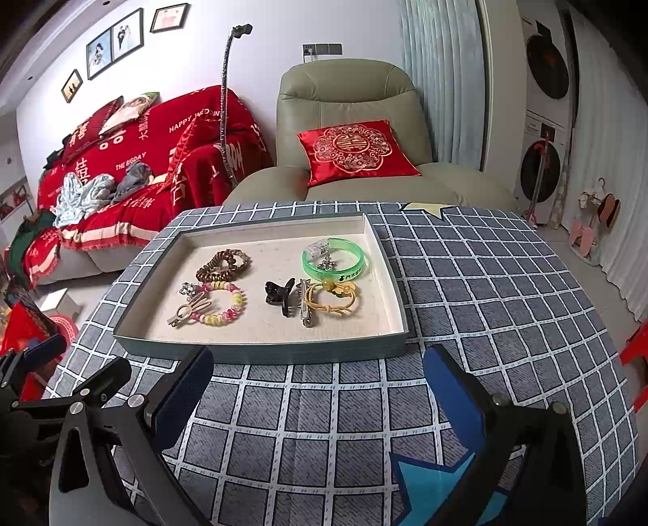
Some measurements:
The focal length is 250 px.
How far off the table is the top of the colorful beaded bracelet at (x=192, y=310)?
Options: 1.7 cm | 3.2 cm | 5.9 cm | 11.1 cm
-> 1.7 cm
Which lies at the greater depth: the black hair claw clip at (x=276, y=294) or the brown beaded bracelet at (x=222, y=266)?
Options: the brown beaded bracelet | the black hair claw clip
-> the brown beaded bracelet
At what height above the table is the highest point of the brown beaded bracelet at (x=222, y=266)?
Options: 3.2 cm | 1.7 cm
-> 3.2 cm
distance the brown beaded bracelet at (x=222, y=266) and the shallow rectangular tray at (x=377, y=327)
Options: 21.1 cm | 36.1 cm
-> 21.1 cm
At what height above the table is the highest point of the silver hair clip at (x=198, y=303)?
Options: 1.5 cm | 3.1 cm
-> 1.5 cm
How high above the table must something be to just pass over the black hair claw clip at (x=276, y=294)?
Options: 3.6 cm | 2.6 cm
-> 2.6 cm
